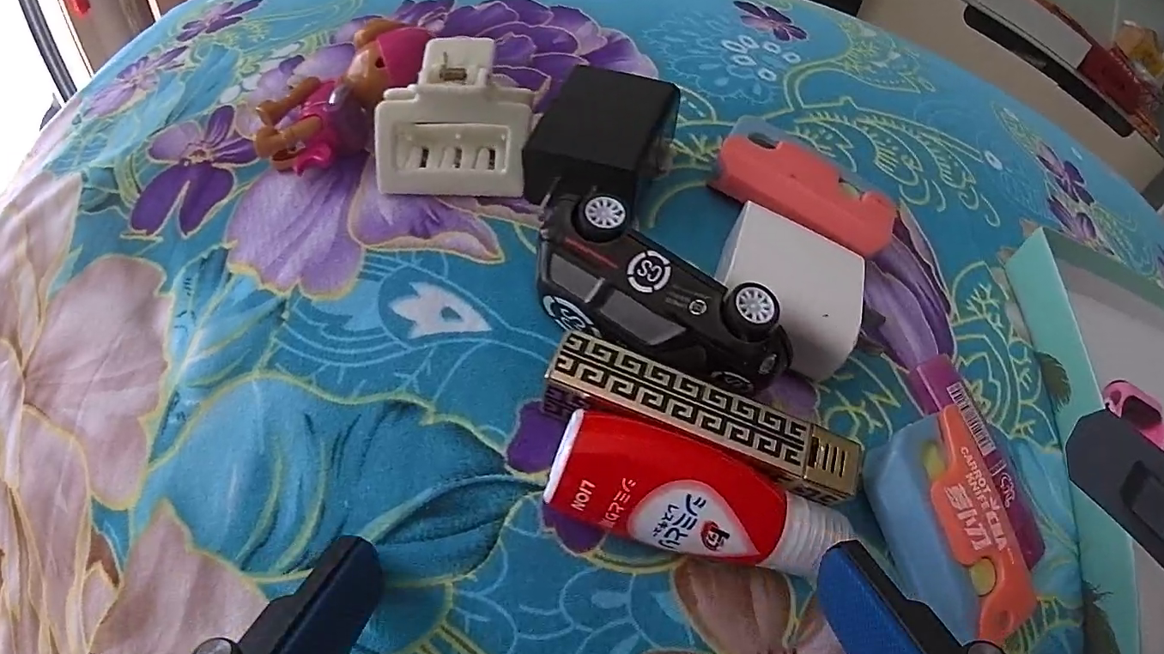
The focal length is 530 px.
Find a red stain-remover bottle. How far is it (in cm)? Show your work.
Position in the image: (650, 484)
Edge pixels: (685, 553), (719, 449)
Size in pixels = sqrt((719 - 685)^2 + (553 - 449)^2) = 109 px
Real size ≈ 2.4 cm
Depth = focal length * real size / size in pixels = 530 * 2.4 / 109 = 11.7 cm
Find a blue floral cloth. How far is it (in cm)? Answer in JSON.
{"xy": [191, 364], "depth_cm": 12.7}
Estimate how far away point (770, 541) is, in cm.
10.9
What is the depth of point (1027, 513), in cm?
12.6
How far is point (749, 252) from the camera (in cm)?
13.9
